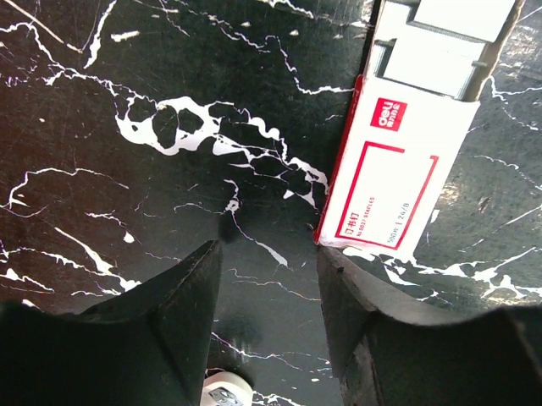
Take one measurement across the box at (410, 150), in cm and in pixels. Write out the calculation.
Actual size ≈ 8.3 cm
Edge pixels: (383, 253), (442, 29)
Size in pixels = √((442 − 383)² + (253 − 29)²) = 232 px
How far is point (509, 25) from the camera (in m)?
0.102
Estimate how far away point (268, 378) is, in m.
0.198
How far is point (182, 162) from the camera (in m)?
0.141
